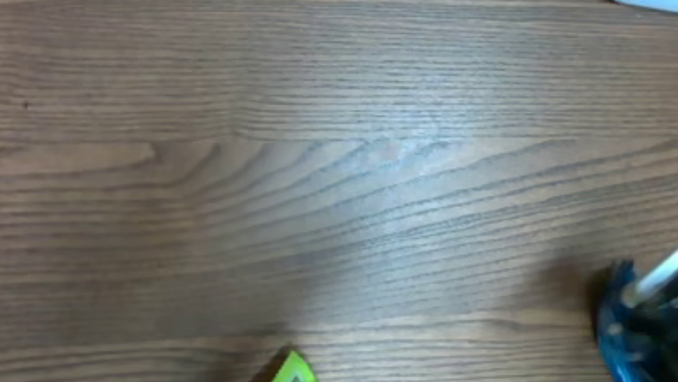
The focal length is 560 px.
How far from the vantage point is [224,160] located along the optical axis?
0.364 meters

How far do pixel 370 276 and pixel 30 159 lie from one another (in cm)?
21.5

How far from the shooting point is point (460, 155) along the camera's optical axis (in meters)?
0.377

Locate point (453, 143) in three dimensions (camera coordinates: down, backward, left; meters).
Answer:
(-0.032, -0.377, -0.078)

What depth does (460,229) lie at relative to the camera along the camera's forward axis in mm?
376

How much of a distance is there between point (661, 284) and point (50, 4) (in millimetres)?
381

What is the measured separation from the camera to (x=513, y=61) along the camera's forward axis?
382 mm

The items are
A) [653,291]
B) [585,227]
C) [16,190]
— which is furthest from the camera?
[585,227]

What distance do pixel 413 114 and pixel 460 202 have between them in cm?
6.7

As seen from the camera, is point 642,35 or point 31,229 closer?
point 31,229

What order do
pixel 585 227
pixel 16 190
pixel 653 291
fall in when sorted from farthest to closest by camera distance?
pixel 585 227
pixel 16 190
pixel 653 291

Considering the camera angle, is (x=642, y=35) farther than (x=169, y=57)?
Yes

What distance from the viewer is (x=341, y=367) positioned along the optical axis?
0.368 meters

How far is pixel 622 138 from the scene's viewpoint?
1.270 feet

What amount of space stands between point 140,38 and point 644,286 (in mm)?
325

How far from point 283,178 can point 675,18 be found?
31.0cm

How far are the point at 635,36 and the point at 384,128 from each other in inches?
7.84

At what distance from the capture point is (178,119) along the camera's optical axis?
36.3 centimetres

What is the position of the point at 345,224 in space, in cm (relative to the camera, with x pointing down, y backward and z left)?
(2.2, -37.0, -0.5)

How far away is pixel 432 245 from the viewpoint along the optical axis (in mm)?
374

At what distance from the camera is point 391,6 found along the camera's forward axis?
1.231ft

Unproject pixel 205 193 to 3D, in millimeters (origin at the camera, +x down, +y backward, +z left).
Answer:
(2, -363, 81)
